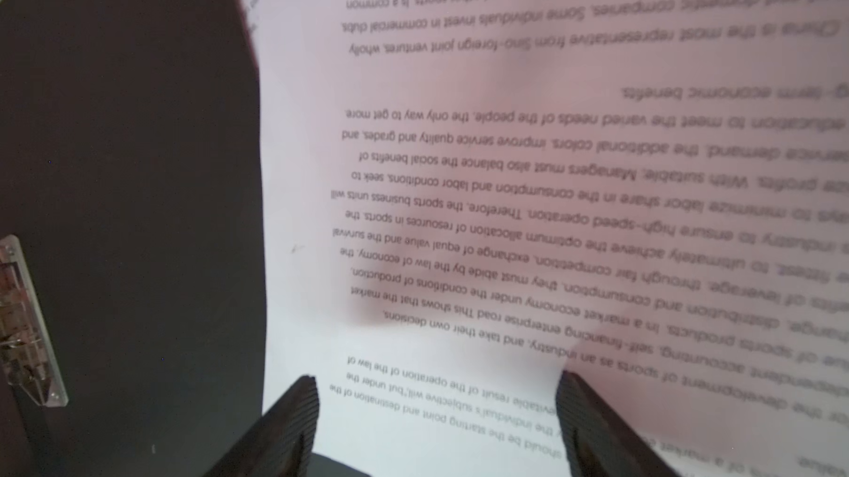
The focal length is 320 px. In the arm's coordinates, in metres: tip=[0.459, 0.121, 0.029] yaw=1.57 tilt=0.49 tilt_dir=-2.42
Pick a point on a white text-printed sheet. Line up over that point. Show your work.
White text-printed sheet: at (537, 176)
Going straight down, the gripper lands at: (446, 365)
Gap right in the picture ~ 0.028 m
Gap up in the picture ~ 0.061 m
Picture right, in the arm's axes = (cos(yaw), sin(yaw)) = (cos(1.57), sin(1.57)) = (0.001, 1.000)
Picture up, in the arm's axes = (-sin(yaw), cos(yaw)) = (-1.000, 0.001)
Move = gap right * picture right + gap up * picture up = 0.028 * (0.001, 1.000) + 0.061 * (-1.000, 0.001) = (-0.061, 0.028) m
Goal = tip + move = (0.459, 0.121) + (-0.061, 0.028) = (0.398, 0.149) m
Length of the move = sqrt((-0.061)**2 + 0.028**2) = 0.067 m
Lined up to begin with (within 0.02 m)? 0.067 >= 0.02, so no
